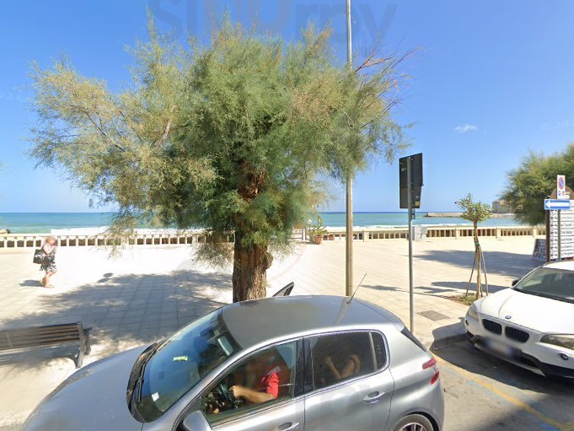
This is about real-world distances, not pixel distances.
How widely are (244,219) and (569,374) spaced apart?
456cm

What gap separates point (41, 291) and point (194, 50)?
8.52 metres

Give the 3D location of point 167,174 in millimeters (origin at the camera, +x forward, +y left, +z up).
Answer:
(3956, 1642, 568)

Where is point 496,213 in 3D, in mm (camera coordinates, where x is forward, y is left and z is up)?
(9899, -6707, 67)

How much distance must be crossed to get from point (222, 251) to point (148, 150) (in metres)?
2.37

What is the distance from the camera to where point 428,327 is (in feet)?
19.7

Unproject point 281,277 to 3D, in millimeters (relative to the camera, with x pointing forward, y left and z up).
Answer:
(10843, 212, -2263)

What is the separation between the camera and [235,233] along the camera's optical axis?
5145mm

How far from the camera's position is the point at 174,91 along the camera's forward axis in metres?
4.33

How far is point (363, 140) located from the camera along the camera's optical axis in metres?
4.82

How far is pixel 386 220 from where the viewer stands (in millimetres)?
66433

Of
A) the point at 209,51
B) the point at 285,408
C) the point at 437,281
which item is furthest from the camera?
the point at 437,281

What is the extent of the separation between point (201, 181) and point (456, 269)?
11857 mm

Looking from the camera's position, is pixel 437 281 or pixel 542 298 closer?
pixel 542 298

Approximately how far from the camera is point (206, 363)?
2.36m

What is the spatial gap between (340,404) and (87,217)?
74517 mm

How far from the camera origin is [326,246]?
63.8 feet

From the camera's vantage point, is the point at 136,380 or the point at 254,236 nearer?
the point at 136,380

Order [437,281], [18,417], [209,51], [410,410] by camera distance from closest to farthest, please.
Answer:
1. [410,410]
2. [18,417]
3. [209,51]
4. [437,281]

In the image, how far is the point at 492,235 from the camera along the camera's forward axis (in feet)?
91.4

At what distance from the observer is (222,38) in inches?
184

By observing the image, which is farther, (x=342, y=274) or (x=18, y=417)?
(x=342, y=274)

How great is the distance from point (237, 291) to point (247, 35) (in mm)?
4480
